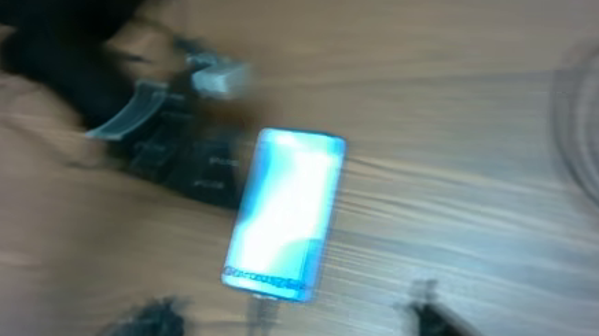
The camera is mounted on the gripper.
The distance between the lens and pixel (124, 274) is 44.6 cm.
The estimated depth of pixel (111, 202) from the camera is 48.0 cm.
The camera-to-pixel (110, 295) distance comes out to 44.2 cm.
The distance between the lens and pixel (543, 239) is 35.8 cm.
